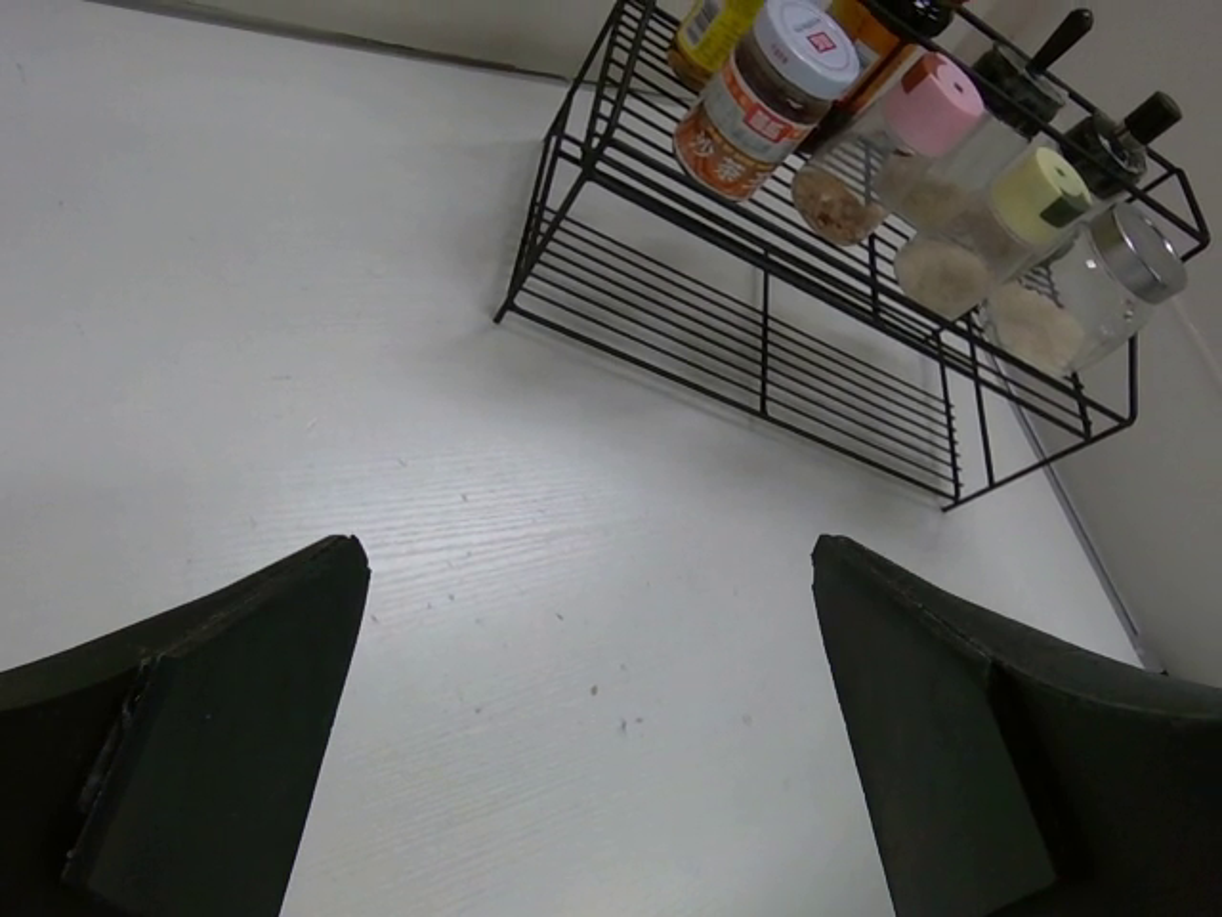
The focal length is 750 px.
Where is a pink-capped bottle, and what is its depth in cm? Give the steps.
Pixel: (854, 182)
Endpoints: (857, 120), (918, 181)
Size in the image = √((918 − 857)² + (181 − 120)²) = 86 px
Real size ≈ 5.2 cm
Depth = focal length × real size / size in the image = 750 × 5.2 / 86 = 45.3 cm
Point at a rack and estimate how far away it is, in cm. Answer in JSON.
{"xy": [919, 405], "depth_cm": 70.2}
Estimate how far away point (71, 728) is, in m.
0.069
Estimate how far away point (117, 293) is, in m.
0.394
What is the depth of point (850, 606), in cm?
13.0
